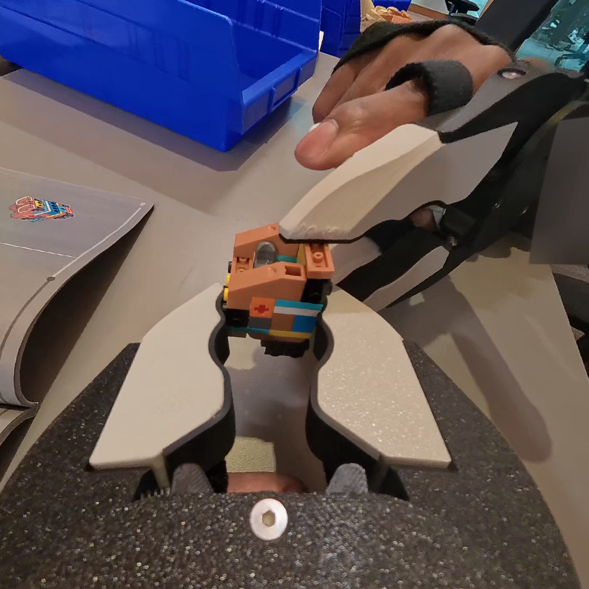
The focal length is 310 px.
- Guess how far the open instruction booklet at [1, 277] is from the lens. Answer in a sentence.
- The open instruction booklet at [1, 277] appears at a camera distance of 13.4cm.
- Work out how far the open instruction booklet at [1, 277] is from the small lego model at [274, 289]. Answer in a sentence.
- distance from the open instruction booklet at [1, 277] to the small lego model at [274, 289] is roughly 13.4cm
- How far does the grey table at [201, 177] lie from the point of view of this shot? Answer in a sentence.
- The distance from the camera to the grey table at [201, 177] is 27.7cm.
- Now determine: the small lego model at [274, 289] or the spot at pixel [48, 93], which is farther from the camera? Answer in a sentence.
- Between the spot at pixel [48, 93] and the small lego model at [274, 289], the one that lies farther from the camera is the spot at pixel [48, 93].
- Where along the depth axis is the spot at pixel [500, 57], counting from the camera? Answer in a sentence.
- The camera sees the spot at pixel [500, 57] at a depth of 13.2cm.
